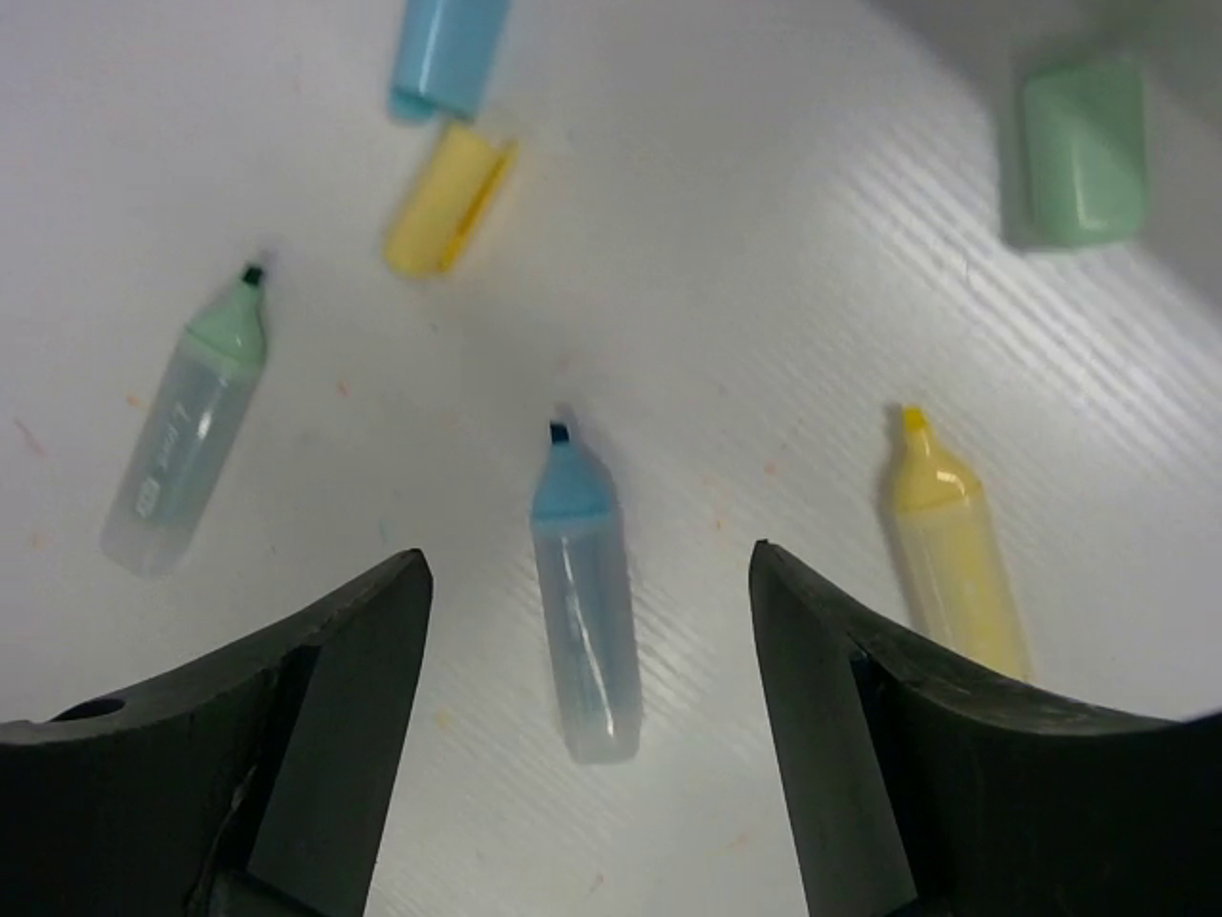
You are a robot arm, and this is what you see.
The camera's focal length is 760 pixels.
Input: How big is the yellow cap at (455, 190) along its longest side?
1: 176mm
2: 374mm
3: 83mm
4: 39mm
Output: 4
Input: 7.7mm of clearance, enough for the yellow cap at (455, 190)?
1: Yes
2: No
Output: 2
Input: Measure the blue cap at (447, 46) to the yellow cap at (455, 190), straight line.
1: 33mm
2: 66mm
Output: 1
